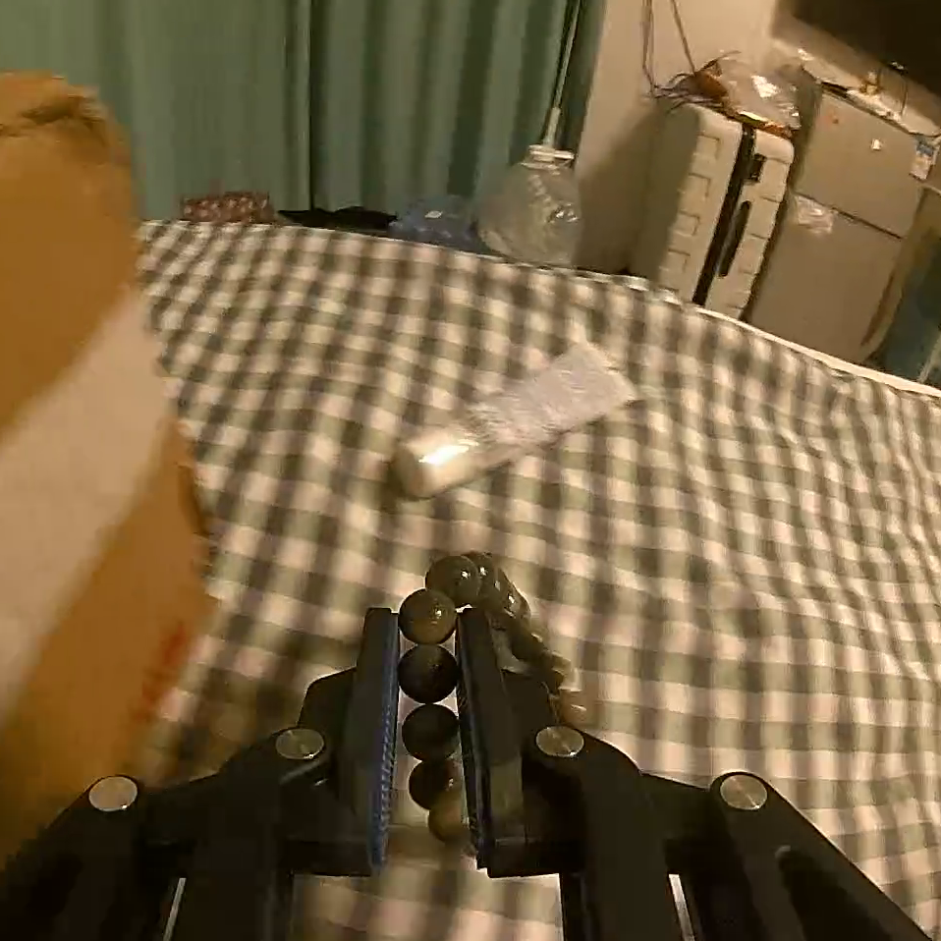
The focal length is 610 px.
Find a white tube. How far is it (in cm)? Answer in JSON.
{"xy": [515, 416], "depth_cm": 21.8}
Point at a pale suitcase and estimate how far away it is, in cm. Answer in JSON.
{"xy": [701, 215], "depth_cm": 125.5}
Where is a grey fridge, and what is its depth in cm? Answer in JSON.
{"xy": [839, 195], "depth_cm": 112.5}
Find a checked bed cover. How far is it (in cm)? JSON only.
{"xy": [790, 588], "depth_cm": 19.2}
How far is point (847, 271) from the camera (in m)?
1.25
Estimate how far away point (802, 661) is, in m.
0.17
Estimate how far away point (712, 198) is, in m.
1.22
